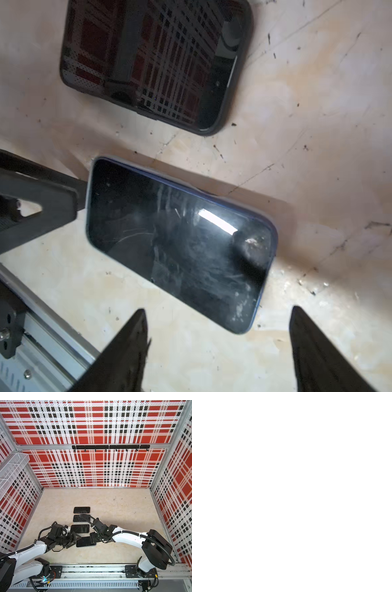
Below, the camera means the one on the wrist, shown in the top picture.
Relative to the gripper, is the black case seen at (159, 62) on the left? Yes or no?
yes
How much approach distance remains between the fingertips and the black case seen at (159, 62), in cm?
10.5
